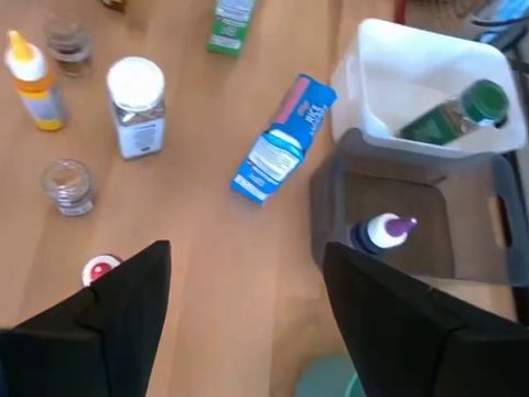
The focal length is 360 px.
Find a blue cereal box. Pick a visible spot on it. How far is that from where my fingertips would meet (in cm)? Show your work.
Where the fingertips would meet: pixel (253, 258), depth ≈ 10.9 cm
Blue cereal box: pixel (274, 159), depth ≈ 29.5 cm
Ahead = object depth − fingertip depth = 29.5 − 10.9 = 18.6 cm
Right of the fingertips ≈ 3.6 cm
Down from the fingertips ≈ -4.9 cm
Distance = √(ahead² + right² + down²) = √(18.6² + 3.6² + (-4.9)²) = 19.6 cm
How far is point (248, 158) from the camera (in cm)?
31.8
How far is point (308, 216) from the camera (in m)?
0.397
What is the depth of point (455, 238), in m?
0.420
